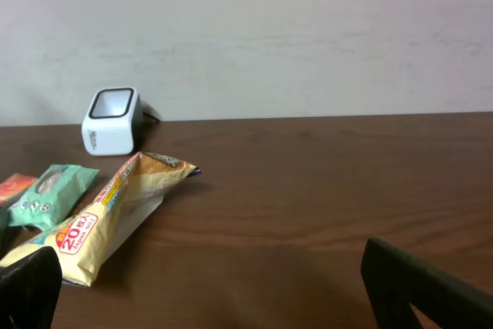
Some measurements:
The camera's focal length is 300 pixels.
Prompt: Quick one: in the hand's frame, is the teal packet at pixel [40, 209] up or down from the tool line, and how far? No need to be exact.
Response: 13 cm down.

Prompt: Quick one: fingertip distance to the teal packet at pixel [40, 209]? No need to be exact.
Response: Approx. 33 cm.

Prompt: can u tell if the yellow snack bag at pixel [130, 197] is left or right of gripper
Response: Left.

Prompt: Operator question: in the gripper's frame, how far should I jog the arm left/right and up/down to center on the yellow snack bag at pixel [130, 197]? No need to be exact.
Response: 8 cm left / 10 cm down.

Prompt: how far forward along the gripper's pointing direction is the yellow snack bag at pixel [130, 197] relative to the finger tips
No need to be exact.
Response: Approx. 20 cm.

